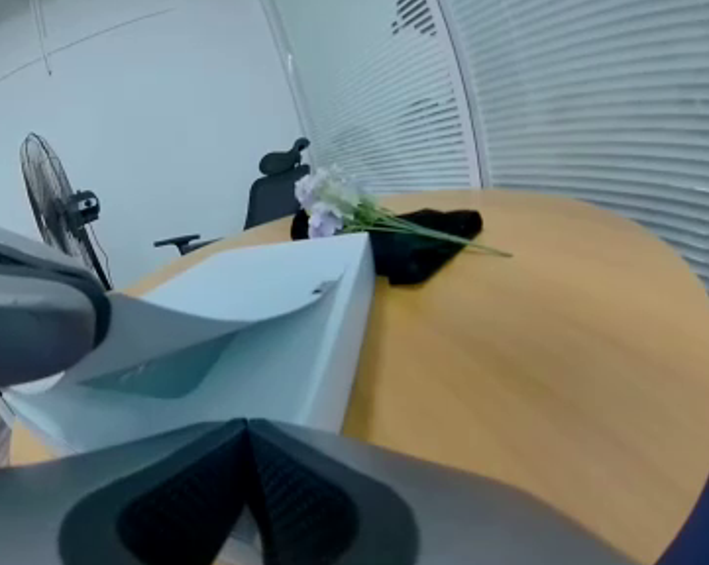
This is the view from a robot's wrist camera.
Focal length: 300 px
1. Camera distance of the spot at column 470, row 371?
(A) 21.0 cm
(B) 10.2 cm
A
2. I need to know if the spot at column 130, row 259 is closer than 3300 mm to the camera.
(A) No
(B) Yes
B
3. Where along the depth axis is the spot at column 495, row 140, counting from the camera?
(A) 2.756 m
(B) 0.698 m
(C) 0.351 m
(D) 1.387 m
B
